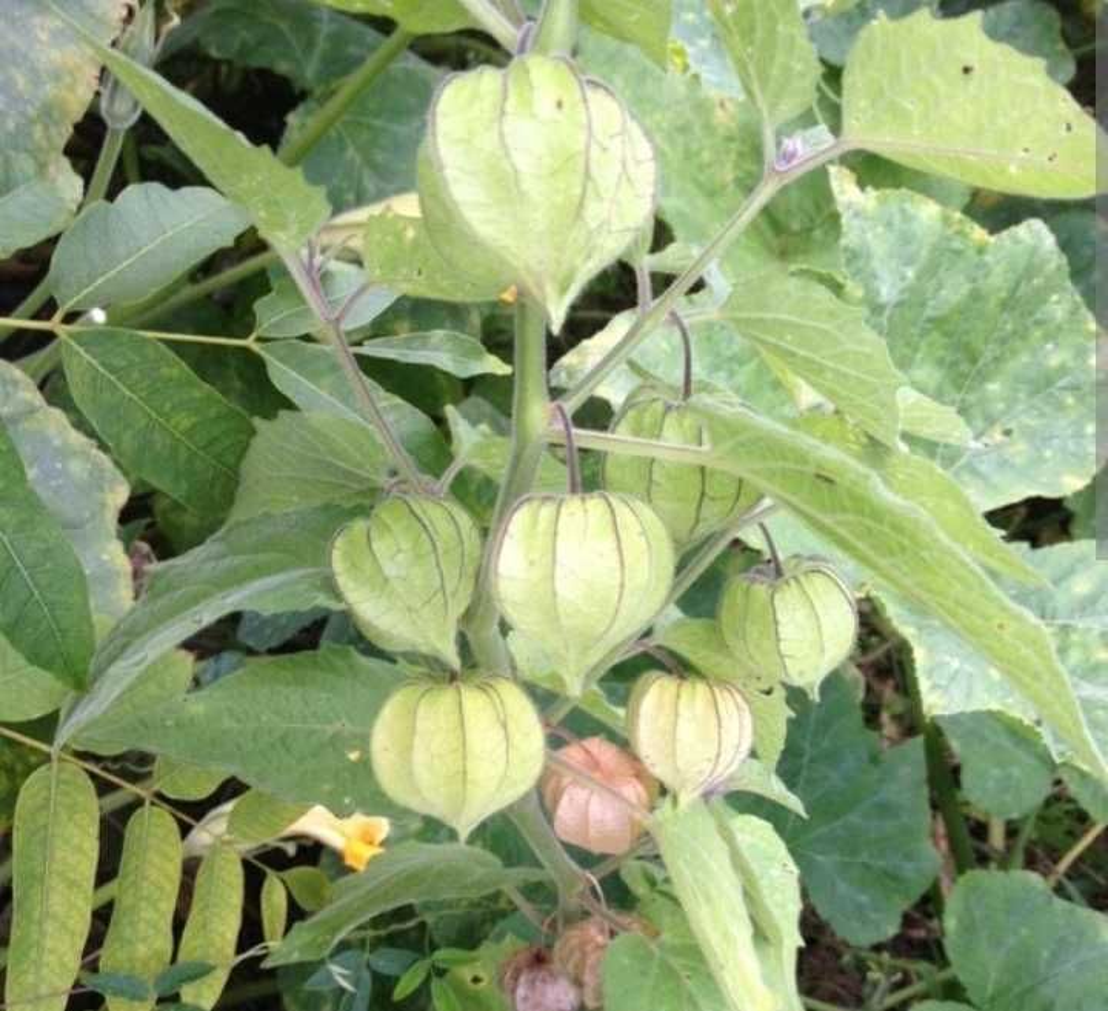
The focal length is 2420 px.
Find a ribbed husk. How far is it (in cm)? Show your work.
Pixel: (582, 576)
Opposite edges: (540, 648), (627, 496)
Apparent size = √((627 - 540)² + (648 - 496)²) = 175 px
Physical size ≈ 3.4 cm
Depth = focal length × physical size / apparent size = 2420 × 3.4 / 175 = 47.0 cm
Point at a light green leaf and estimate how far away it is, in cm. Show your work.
Pixel: (902, 556)
Opposite edges: (717, 408), (1105, 765)
Apparent size = √((1105 - 717)² + (765 - 408)²) = 527 px
Physical size ≈ 9.4 cm
Depth = focal length × physical size / apparent size = 2420 × 9.4 / 527 = 43.2 cm
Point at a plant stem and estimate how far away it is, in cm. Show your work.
Pixel: (516, 474)
Opposite edges: (485, 668), (540, 308)
Apparent size = √((540 - 485)² + (668 - 308)²) = 364 px
Physical size ≈ 7.4 cm
Depth = focal length × physical size / apparent size = 2420 × 7.4 / 364 = 49.2 cm
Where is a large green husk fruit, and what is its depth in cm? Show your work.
Pixel: (533, 177)
Opposite edges: (483, 66), (579, 291)
Apparent size = √((579 - 483)² + (291 - 66)²) = 245 px
Physical size ≈ 4.3 cm
Depth = focal length × physical size / apparent size = 2420 × 4.3 / 245 = 42.5 cm
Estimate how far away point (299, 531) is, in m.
0.547
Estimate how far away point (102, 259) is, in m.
0.566
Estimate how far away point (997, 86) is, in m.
0.462
